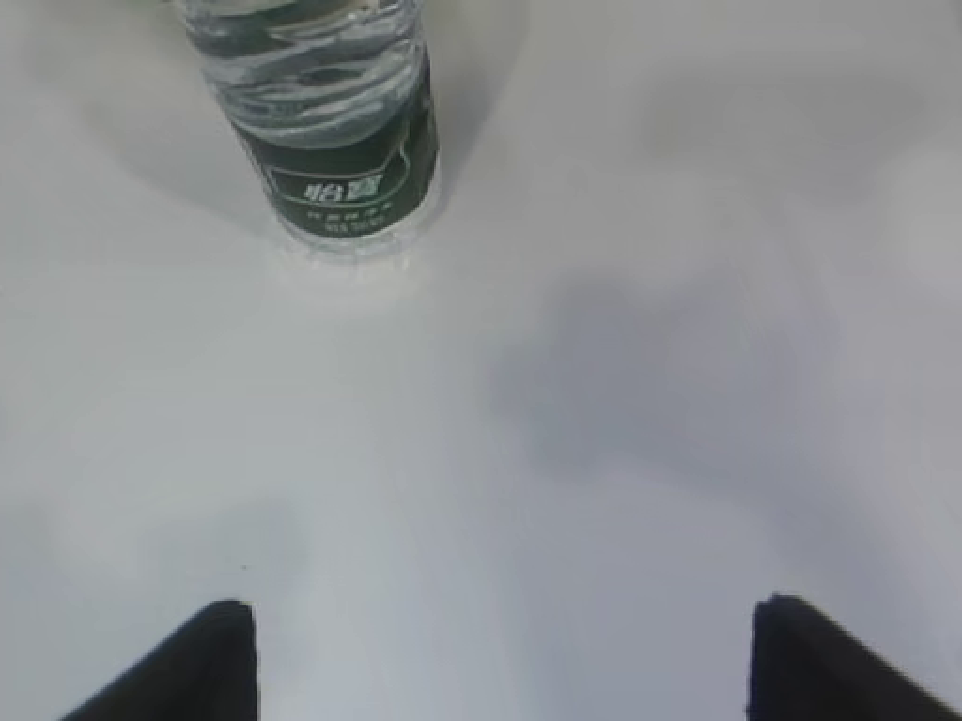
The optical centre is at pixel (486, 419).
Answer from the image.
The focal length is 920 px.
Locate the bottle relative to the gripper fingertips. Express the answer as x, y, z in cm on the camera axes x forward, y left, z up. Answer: (11.2, 4.4, 11.6)
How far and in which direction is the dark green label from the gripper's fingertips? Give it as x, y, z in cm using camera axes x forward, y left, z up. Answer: (15.4, 4.6, 9.9)
